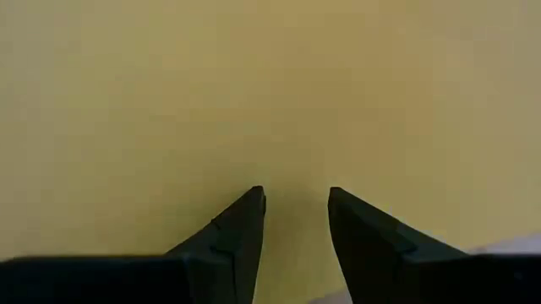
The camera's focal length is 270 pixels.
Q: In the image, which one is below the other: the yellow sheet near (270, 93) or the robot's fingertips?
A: In the image, the robot's fingertips are below the yellow sheet near (270, 93).
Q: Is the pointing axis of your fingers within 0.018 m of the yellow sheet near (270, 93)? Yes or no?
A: no
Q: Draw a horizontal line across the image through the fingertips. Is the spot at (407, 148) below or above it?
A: The spot at (407, 148) appears above the fingertips in the image.
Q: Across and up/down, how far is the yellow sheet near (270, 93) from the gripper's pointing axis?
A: You'd move 0.011 m to the left and 0.041 m up.
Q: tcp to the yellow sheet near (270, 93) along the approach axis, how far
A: 0.018 m or so.
